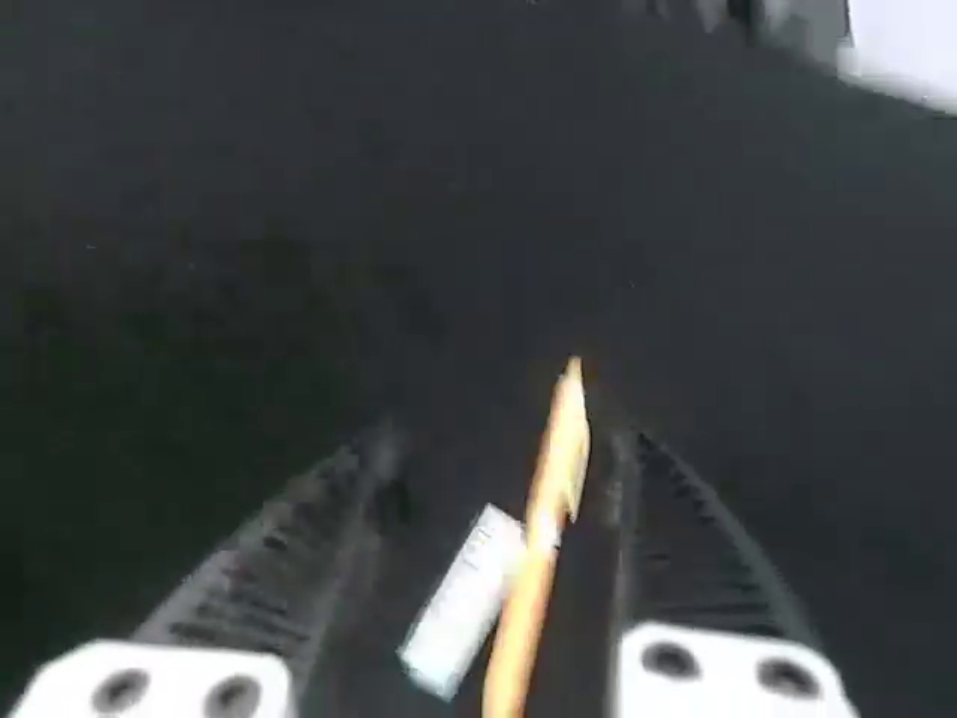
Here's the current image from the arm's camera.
I'd like the distance from the camera to the white label. Tell me briefly. -> Somewhere near 9.7 inches.
longest dimension the white label
Tell me briefly. -> Roughly 2.6 inches at its longest.
Measure the width of the white label from the image. Tell me briefly. -> Maybe 0.9 inches.
Give an estimate of the distance between the yellow pen seen at column 557, row 458 and the white label seen at column 464, row 597. Tell me briefly. -> 2.5 inches
Camera distance of the yellow pen? Tell me briefly. -> Approximately 10.6 inches.
